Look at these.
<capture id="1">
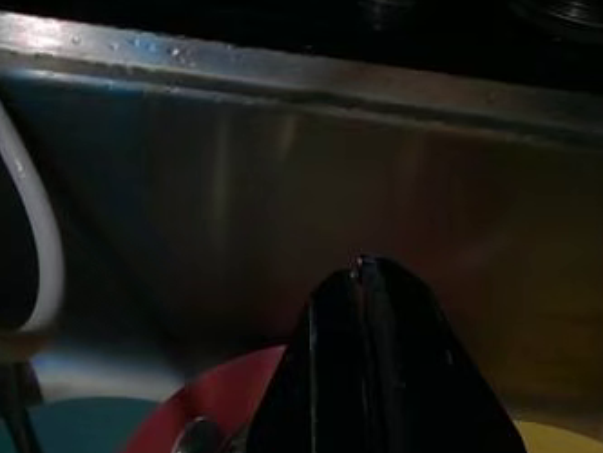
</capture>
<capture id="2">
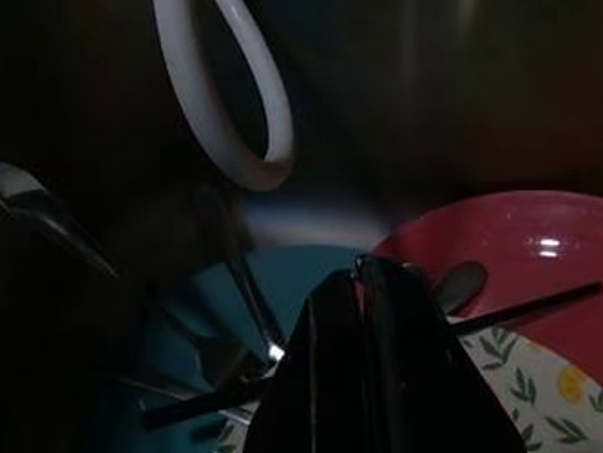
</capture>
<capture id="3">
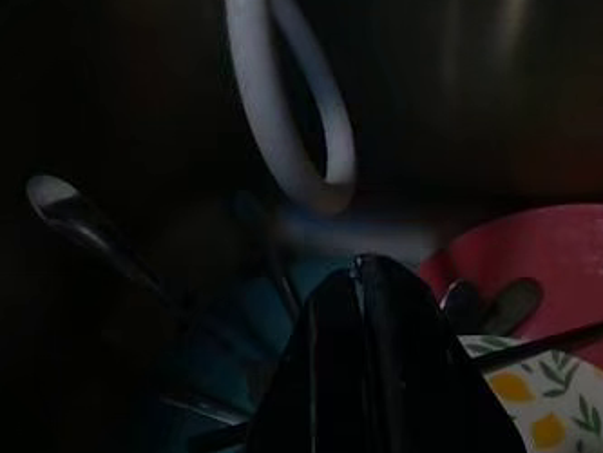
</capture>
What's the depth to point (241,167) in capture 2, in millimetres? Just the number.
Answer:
225
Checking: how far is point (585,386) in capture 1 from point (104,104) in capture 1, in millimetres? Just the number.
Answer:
306
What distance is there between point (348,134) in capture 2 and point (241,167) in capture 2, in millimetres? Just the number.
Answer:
179
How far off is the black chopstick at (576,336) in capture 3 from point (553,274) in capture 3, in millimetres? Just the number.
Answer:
49
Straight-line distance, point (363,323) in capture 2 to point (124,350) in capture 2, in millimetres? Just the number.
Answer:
305
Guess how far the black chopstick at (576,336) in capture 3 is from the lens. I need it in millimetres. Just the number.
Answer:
337
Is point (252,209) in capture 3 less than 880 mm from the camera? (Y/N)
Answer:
Y.
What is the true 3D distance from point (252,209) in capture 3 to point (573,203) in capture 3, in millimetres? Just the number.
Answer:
171
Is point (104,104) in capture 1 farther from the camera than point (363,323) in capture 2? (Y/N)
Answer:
Y.
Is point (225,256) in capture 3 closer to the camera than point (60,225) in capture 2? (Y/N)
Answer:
N.
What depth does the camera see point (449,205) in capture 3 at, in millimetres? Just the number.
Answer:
401
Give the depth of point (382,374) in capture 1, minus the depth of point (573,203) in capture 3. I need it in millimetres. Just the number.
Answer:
-296
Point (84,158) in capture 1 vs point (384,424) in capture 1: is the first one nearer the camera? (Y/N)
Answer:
N.
